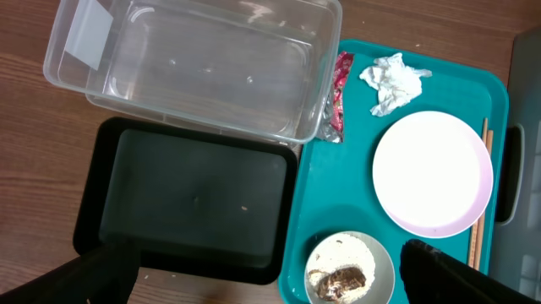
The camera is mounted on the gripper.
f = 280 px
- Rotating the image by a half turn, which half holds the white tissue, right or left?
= left
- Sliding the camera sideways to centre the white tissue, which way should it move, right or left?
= right
